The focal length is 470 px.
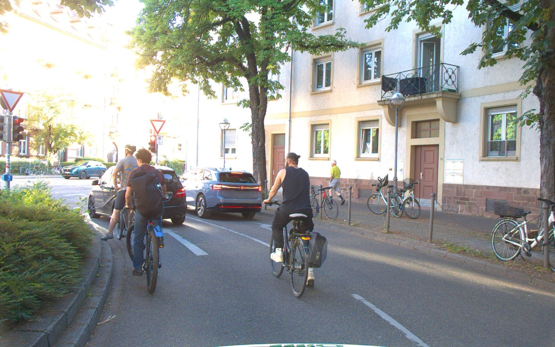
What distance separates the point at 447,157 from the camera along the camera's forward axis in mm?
16606

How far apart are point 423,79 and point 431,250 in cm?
905

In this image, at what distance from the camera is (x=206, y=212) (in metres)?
14.2

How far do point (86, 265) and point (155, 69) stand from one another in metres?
17.2

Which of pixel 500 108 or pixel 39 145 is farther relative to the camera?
pixel 39 145

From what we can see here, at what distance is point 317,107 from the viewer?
22.5m

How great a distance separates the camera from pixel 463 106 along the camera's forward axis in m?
16.0

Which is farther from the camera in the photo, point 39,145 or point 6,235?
point 39,145

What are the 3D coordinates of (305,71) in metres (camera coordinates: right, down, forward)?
(1.18, -4.69, 23.13)

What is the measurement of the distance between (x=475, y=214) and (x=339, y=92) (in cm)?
862

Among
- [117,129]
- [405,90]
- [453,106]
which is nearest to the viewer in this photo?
[453,106]

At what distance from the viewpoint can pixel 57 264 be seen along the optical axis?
4.72 meters

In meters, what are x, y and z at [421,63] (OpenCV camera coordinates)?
(5.37, -3.95, 18.03)

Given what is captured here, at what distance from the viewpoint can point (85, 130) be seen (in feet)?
158

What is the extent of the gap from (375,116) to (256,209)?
7.79 metres

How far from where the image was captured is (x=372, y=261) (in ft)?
27.0

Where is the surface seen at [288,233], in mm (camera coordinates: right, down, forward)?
(89, 819, 6379)

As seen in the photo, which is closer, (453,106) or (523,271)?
(523,271)

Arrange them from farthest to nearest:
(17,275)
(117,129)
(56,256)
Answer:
(117,129)
(56,256)
(17,275)

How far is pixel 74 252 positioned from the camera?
5193mm

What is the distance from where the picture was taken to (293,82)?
23741 mm

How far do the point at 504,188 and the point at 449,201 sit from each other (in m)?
2.25

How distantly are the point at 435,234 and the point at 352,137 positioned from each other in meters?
9.97
